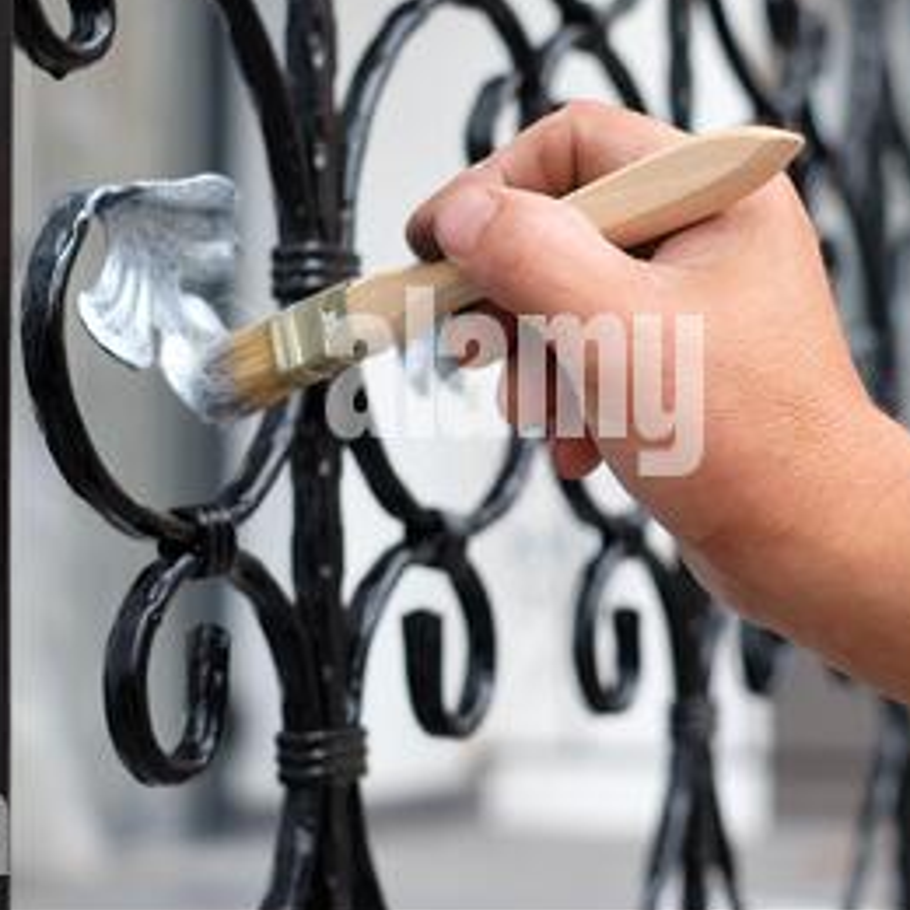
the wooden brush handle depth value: 0.814 m.
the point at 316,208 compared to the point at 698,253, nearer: The point at 698,253.
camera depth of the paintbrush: 0.830 m.
